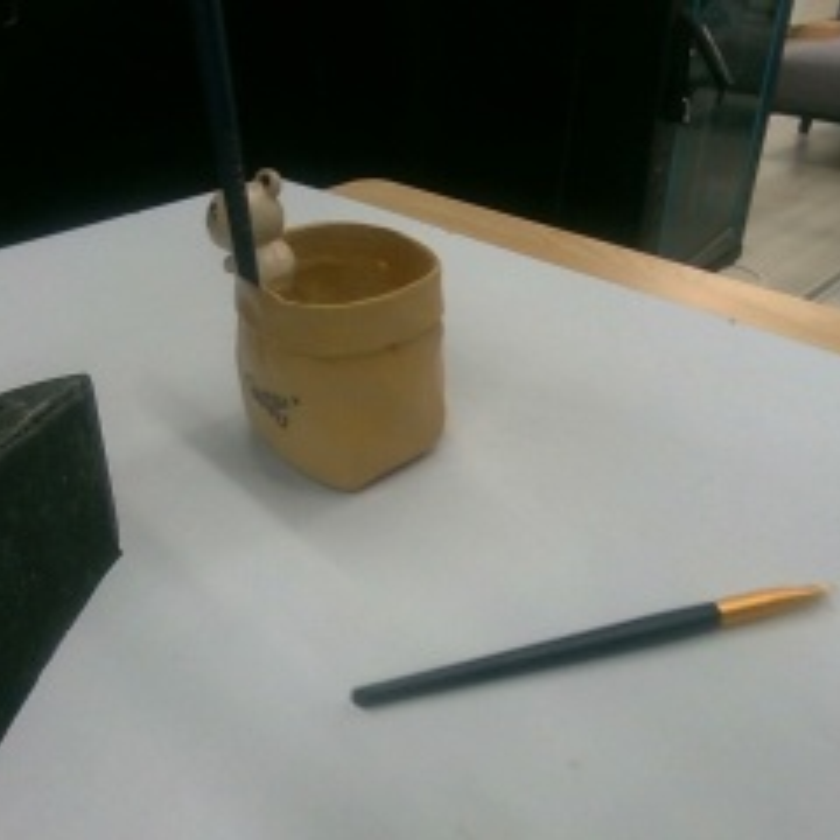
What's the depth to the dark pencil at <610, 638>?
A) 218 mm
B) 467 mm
A

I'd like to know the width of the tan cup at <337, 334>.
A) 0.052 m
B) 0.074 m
B

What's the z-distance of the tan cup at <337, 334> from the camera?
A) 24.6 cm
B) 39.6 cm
A

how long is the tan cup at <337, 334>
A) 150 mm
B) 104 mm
B

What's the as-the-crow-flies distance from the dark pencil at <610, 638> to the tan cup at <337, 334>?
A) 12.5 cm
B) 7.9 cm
A

